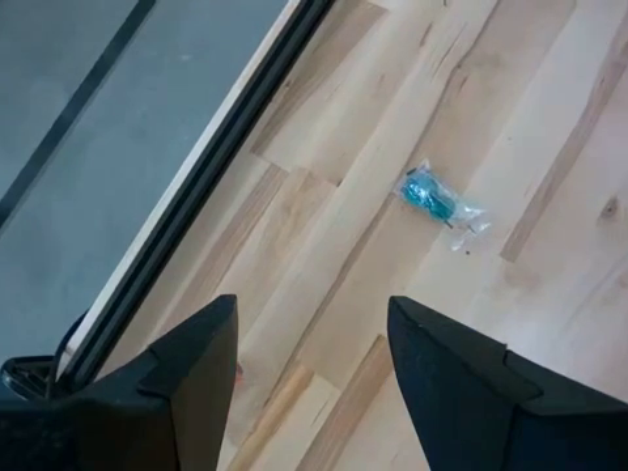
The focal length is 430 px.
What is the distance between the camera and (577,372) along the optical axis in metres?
0.301

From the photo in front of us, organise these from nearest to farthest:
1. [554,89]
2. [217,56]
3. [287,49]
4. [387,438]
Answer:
[387,438]
[554,89]
[287,49]
[217,56]

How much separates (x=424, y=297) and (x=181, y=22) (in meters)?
1.487

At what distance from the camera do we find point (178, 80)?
1403mm

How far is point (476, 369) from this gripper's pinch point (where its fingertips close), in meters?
0.047

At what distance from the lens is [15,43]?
158.7cm

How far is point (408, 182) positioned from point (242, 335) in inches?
7.14

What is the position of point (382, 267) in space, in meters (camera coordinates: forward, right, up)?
(0.336, 0.052, -0.025)

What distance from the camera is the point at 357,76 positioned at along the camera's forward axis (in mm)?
374

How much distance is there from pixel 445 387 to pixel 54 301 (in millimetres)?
1522

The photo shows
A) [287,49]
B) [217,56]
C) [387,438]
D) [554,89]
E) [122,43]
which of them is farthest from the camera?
[122,43]

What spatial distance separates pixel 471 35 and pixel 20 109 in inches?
67.93

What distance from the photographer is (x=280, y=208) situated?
14.17 inches

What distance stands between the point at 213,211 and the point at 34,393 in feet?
0.691

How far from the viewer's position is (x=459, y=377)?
75 mm

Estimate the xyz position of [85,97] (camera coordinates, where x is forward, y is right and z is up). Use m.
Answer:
(1.465, -0.829, 0.502)

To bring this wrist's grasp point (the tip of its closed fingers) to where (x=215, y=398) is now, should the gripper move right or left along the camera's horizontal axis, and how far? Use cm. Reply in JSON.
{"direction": "left", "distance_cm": 1.9}

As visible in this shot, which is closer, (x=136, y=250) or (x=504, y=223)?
(x=504, y=223)

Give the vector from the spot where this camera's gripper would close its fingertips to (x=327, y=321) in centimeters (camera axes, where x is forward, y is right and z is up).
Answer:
(22.5, 1.0, -4.7)

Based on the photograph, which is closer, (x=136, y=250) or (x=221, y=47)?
(x=136, y=250)

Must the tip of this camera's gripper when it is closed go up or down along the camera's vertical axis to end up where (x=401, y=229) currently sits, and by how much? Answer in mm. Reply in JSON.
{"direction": "up", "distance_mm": 25}

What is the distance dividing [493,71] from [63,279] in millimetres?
1397

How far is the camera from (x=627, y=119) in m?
0.331

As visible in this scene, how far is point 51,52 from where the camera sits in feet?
5.057

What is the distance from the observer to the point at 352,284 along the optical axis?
33.7cm

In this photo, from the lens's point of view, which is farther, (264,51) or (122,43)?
(122,43)

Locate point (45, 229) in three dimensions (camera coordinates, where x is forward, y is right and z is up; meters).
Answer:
(1.377, -0.928, 0.020)
